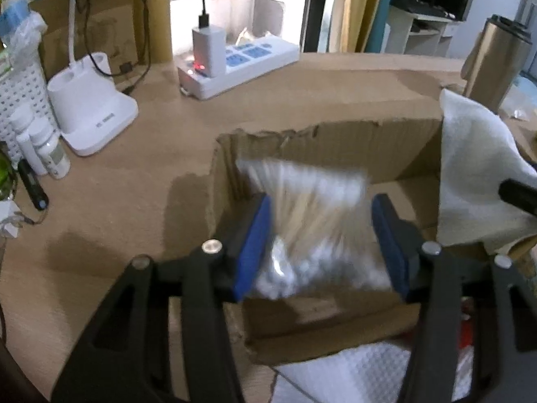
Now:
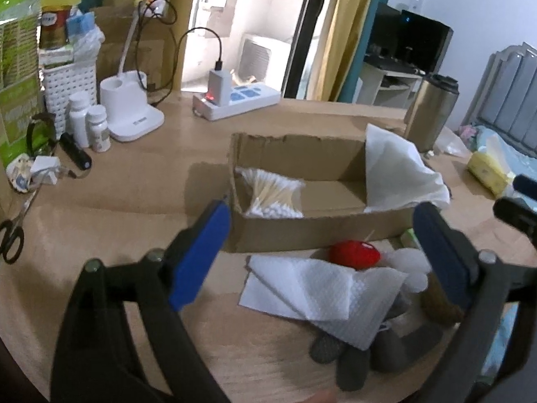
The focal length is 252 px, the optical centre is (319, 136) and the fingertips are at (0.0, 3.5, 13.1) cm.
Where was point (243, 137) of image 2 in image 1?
[239, 139]
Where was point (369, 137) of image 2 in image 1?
[447, 112]
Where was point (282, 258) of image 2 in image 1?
[328, 357]
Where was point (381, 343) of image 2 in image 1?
out of view
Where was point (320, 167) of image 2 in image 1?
[375, 163]
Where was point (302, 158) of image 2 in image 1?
[348, 152]
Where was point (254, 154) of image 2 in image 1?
[266, 156]
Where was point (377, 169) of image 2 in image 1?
[460, 162]
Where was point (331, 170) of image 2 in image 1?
[391, 166]
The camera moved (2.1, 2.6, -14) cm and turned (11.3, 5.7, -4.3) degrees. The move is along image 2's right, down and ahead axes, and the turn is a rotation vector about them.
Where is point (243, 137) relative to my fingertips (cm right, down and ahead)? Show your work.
Match in image 1: (239, 139)
Lens distortion: small
Without the rotation = (239, 139) rotated by (-11.3, -5.7, 4.3) degrees = (206, 183)
Parallax in y = 183 - 137 = 46 px
Pixels from centre = 183 - 136 = 47 px
Depth = (focal length * move down - pixels from centre * move ahead) / parallax = (252 * 2.6 - 47 * (-14)) / 46 = (655.2 - (-658)) / 46 = 1313.2 / 46 = 28.5 cm
Right of the camera: about -8.9 cm
Down from the camera: about 0.0 cm
Offset = (right, down, depth) - fingertips = (-8.9, 0.0, 28.5) - (0.0, 3.5, 13.1) = (-8.9, -3.5, 15.4) cm
Between the fingers? no
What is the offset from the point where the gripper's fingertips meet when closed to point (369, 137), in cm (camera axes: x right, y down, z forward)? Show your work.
Match in image 1: (447, 112)
Lens distortion: too large to triangulate
Depth: about 35.2 cm
Right of the camera = (x - centre x) * depth / focal length = (369 - 319) * 35.2 / 252 = 7.0 cm
Down from the camera = (y - centre y) * depth / focal length = (137 - 136) * 35.2 / 252 = 0.1 cm
Offset = (right, down, depth) - fingertips = (7.0, 0.1, 35.2) - (0.0, 3.5, 13.1) = (7.0, -3.4, 22.1) cm
Between the fingers? no
